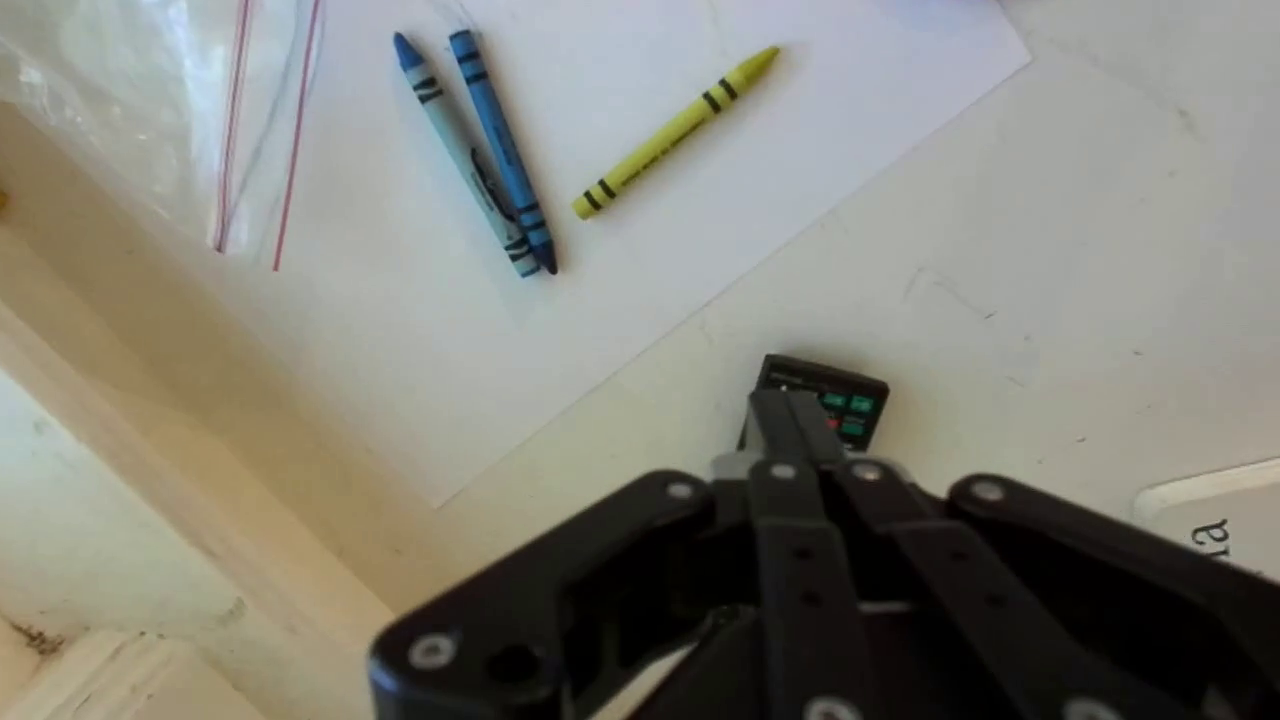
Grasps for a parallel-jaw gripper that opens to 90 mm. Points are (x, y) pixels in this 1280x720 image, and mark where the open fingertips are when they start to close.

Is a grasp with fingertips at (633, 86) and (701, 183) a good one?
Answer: Yes

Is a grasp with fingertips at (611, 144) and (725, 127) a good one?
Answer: No

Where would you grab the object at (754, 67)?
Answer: [[642, 98], [698, 169]]

